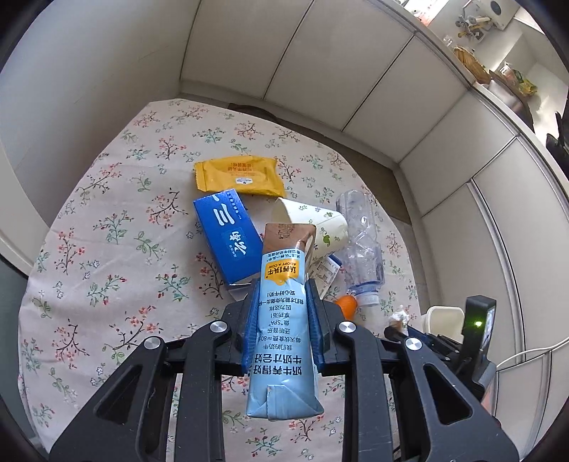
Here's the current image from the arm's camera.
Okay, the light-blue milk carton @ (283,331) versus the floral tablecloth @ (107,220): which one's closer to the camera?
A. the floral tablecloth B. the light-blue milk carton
B
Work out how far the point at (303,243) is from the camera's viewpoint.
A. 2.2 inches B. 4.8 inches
B
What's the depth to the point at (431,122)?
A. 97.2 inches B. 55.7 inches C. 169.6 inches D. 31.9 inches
D
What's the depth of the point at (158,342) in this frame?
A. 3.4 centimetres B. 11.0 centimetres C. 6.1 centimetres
C
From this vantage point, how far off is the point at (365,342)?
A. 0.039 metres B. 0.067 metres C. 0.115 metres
B
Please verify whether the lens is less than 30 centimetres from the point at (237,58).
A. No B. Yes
A
